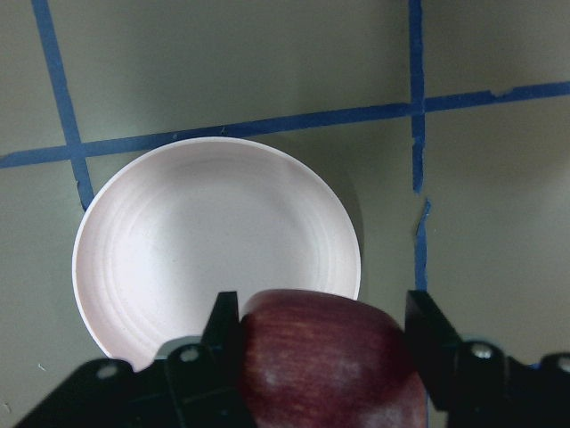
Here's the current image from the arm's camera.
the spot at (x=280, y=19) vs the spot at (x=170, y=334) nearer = spot at (x=280, y=19)
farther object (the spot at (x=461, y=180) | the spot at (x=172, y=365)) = spot at (x=461, y=180)
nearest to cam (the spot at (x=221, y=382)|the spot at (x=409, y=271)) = spot at (x=221, y=382)
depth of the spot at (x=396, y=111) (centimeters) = 29.7
